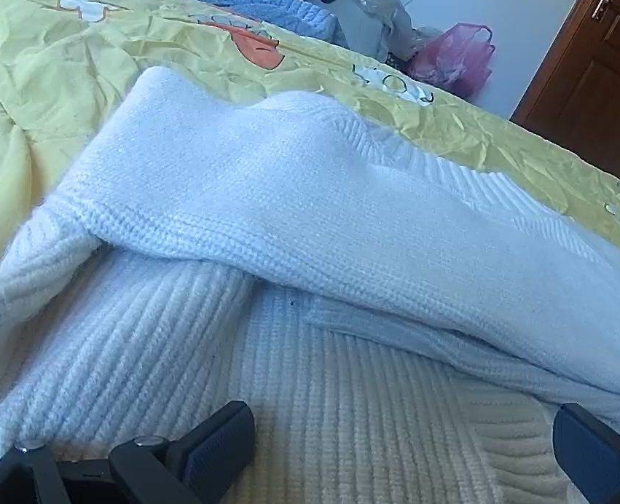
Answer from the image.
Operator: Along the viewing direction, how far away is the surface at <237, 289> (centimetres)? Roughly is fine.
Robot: 18cm.
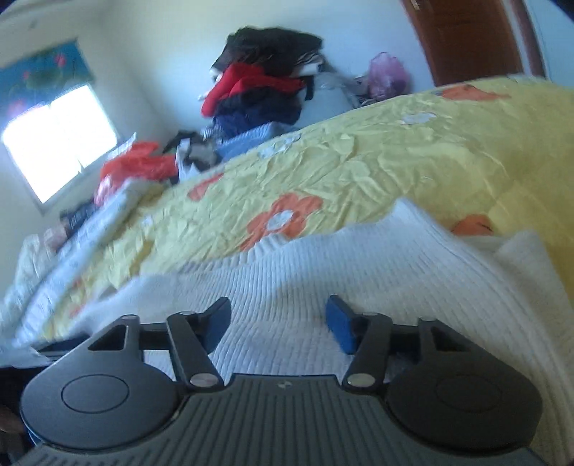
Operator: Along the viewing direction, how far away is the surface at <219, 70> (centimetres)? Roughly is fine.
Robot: 158cm.
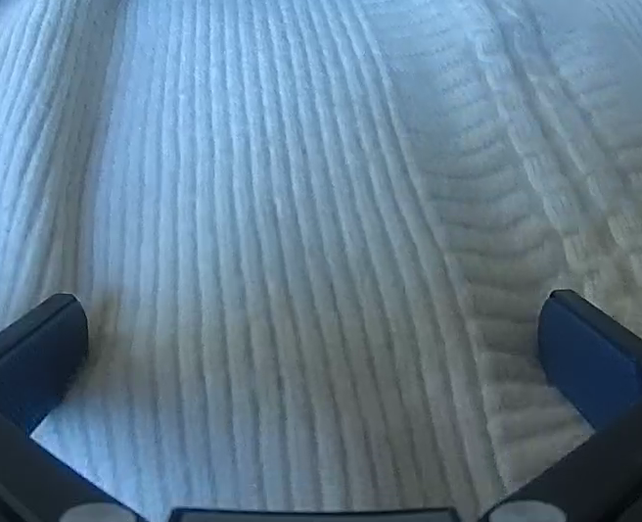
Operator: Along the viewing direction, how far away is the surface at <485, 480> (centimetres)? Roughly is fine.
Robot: 12cm.
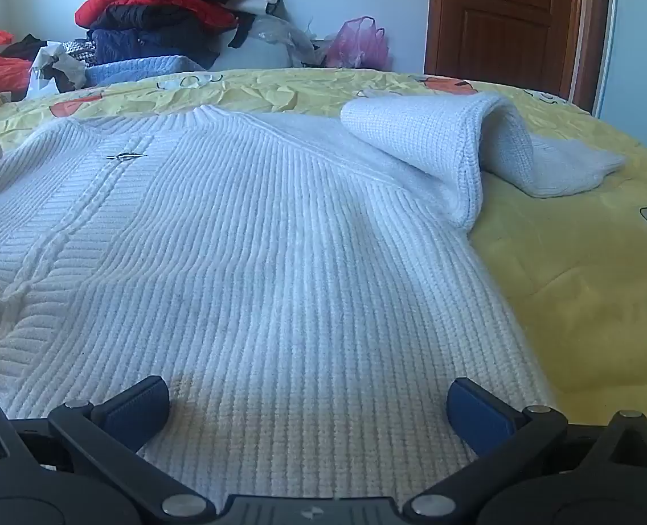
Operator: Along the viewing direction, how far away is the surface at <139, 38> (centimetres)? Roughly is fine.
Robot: 136cm.
